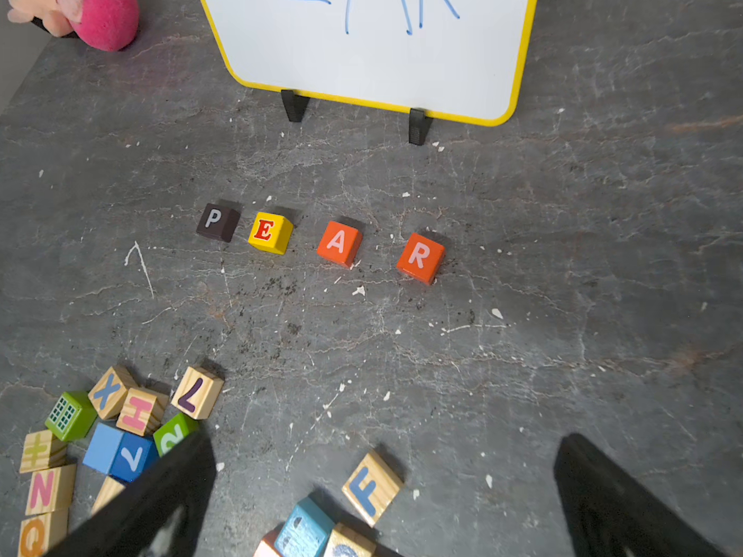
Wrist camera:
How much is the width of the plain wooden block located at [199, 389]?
That'd be about 3.3 cm.
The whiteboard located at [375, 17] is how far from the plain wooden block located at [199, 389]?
31.3 cm or so.
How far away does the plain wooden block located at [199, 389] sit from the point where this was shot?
Maybe 29.0 cm.
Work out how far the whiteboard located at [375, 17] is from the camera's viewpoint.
The camera is 27.9 cm from the whiteboard located at [375, 17].
